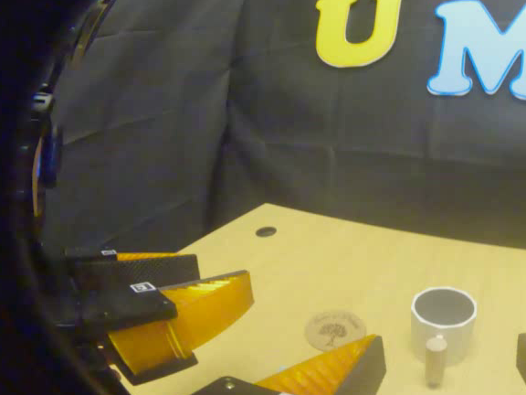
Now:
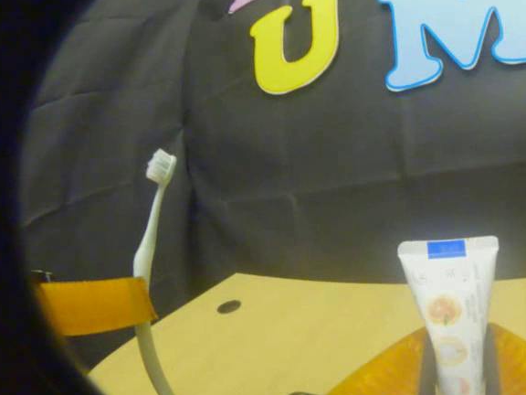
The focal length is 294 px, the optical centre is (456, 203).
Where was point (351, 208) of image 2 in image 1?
[376, 171]
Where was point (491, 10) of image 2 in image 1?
[519, 52]
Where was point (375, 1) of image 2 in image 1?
[433, 12]
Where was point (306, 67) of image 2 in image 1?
[363, 51]
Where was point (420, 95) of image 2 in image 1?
[450, 101]
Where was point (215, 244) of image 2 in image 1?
[238, 174]
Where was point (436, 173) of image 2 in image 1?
[446, 161]
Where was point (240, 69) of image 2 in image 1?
[301, 35]
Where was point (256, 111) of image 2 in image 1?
[310, 74]
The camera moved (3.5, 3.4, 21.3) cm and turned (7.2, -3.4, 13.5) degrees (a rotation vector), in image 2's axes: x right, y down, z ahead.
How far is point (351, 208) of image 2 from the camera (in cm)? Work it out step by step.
In image 1: (376, 171)
Lens distortion: small
Corrected for the turn = (376, 171) rotated by (-7.2, 3.4, -13.5) degrees = (394, 225)
Disparity in x = 394 - 351 = 43 px
Pixels from centre = 394 - 456 = -62 px
Depth = (focal length * move right - pixels from centre * move ahead) / disparity = (294 * 3.5 - (-62) * 21.3) / 43 = (1029 - (-1320.6)) / 43 = 2349.6 / 43 = 54.6 cm
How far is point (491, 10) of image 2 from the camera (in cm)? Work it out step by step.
In image 1: (519, 52)
Lens distortion: too large to triangulate
Depth: about 40.6 cm
